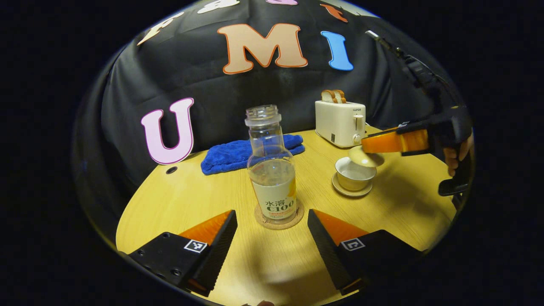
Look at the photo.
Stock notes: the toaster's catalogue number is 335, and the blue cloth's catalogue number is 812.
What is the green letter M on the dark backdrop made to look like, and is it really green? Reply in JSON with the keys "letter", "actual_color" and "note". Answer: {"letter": "M", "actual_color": "orange-brown", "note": "The M is not green; it is an orange-brown cut-out letter with a pale edge."}
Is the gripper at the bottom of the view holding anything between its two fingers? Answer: No, its two fingers are open and not holding anything.
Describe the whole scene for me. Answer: A light wooden table stands in front of a dark cloth decorated with colourful letters. On the table are a clear bottle, a blue cloth, a toaster with bread in it, and a small cup on a saucer. Black and orange gripper fingers reach in from the bottom, and another orange and black gripper is at the right.
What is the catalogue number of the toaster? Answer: The toaster's catalogue number is 335.
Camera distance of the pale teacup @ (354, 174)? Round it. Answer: 0.23 m
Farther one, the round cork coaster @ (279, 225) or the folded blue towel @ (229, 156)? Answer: The folded blue towel
